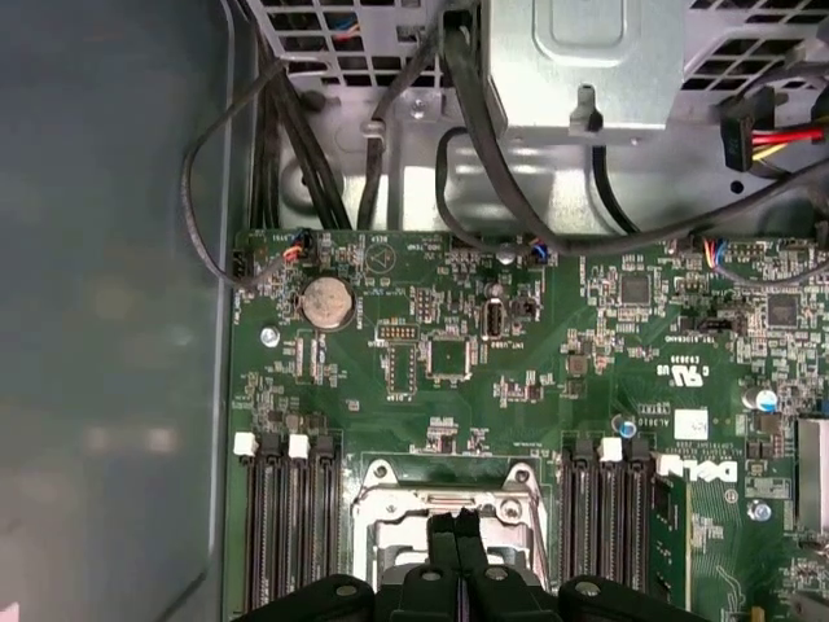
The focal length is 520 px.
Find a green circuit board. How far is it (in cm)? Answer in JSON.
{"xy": [468, 366], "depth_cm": 20.5}
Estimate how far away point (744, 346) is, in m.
0.201
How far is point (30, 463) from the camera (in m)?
0.108
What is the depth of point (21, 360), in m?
0.106
